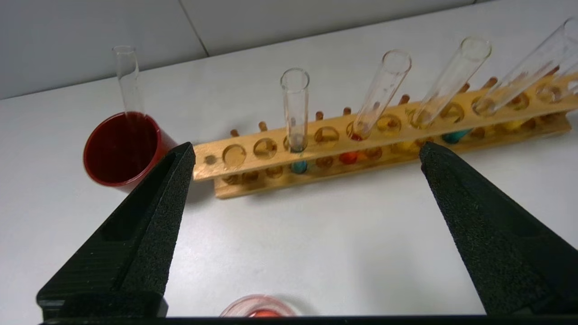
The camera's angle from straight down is 22°.
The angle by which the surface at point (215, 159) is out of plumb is 86°.
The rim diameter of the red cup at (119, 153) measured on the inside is 75 millimeters.
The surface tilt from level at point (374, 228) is 0°.
